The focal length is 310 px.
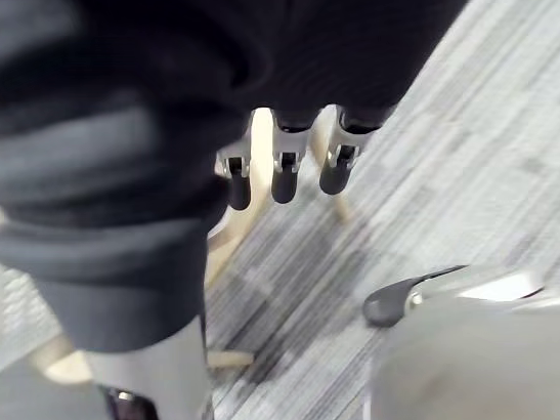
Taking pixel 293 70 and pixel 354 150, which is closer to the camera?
pixel 293 70

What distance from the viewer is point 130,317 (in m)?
0.06

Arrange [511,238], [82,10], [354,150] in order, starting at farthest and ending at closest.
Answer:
[511,238] → [354,150] → [82,10]

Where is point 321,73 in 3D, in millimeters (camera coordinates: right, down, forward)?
(9, -30, 71)

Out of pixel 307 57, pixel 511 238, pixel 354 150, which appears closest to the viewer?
pixel 307 57

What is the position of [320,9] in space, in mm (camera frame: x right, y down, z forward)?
(7, -35, 57)

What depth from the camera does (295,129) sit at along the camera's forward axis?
0.13 metres

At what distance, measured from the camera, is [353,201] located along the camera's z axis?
62.4 centimetres

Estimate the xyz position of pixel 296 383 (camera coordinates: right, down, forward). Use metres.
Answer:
(0.031, 0.329, 0.569)

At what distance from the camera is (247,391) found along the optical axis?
0.59 metres

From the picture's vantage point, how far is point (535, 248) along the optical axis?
0.52 metres

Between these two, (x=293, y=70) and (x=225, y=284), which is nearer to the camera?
(x=293, y=70)

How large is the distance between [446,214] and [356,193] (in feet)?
0.52

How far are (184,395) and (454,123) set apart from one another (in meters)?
0.66

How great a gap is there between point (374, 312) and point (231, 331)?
0.29m

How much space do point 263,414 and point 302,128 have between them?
0.61m

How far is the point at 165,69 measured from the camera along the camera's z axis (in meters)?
0.04

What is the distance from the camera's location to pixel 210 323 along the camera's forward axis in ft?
2.13

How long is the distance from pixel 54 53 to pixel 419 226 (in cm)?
61.6

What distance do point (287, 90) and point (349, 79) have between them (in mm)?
15

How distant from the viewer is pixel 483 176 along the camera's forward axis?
22.15 inches

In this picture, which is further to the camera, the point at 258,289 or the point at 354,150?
the point at 258,289

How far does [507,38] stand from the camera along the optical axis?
61.6cm
